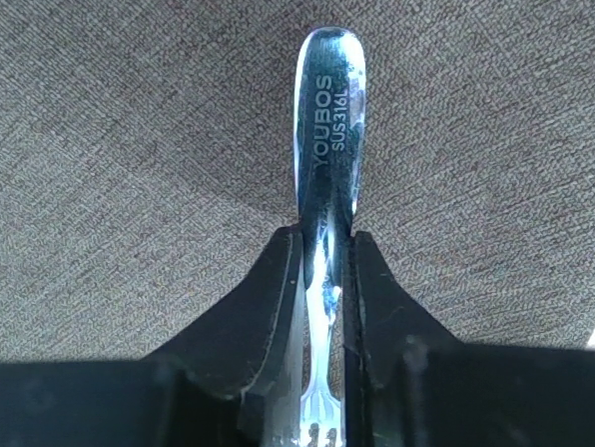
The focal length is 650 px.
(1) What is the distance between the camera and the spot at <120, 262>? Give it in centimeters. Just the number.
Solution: 17.1
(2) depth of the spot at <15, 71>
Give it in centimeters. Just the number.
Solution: 13.6
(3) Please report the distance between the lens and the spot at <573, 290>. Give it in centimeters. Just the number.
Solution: 16.1
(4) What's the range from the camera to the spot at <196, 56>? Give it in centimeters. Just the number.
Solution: 13.3
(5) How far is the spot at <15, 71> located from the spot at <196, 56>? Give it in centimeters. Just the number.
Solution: 3.9
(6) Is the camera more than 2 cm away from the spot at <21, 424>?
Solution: yes
